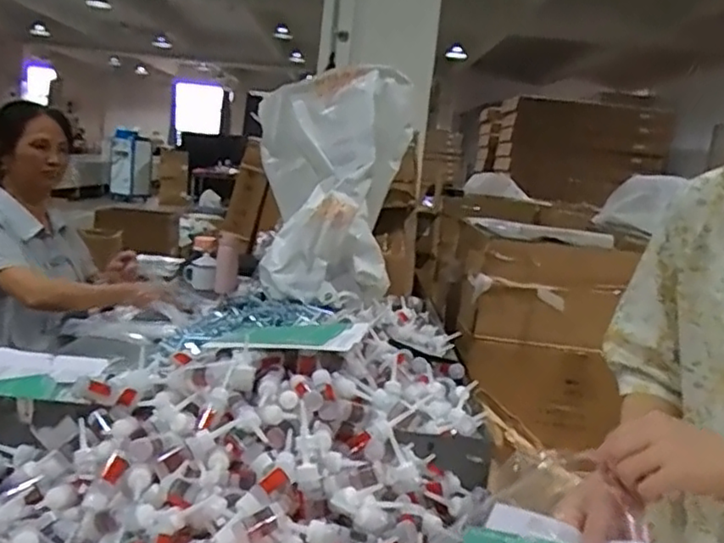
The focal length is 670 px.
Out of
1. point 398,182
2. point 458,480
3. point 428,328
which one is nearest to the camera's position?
point 458,480

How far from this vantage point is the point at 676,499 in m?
0.745

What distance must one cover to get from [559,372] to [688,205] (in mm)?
1017

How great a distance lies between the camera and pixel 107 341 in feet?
5.042

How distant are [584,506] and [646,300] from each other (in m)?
0.282

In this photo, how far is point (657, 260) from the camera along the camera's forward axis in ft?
2.513

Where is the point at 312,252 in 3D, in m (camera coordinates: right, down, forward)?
(-0.125, -0.048, 1.691)

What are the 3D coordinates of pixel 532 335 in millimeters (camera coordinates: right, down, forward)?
(433, 162, 1696)

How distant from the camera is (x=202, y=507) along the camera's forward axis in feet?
2.286

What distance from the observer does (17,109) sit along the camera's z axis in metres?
1.565

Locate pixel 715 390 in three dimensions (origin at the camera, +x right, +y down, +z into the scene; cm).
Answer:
(38.3, 12.9, 72.4)

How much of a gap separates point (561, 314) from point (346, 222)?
1.931ft

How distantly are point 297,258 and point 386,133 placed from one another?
1.335ft

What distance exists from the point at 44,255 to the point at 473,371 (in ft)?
3.760

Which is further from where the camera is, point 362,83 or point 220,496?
point 362,83

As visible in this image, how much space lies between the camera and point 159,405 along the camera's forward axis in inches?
33.26

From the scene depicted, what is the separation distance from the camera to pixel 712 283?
68.6 centimetres

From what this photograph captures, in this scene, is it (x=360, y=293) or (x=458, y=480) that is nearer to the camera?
(x=458, y=480)

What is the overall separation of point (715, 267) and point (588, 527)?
293 millimetres

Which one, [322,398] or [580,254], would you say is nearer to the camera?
[322,398]

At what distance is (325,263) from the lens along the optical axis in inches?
67.22

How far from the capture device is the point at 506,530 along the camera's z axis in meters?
0.633

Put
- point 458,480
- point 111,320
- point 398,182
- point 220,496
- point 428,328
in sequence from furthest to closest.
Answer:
point 398,182, point 111,320, point 428,328, point 458,480, point 220,496
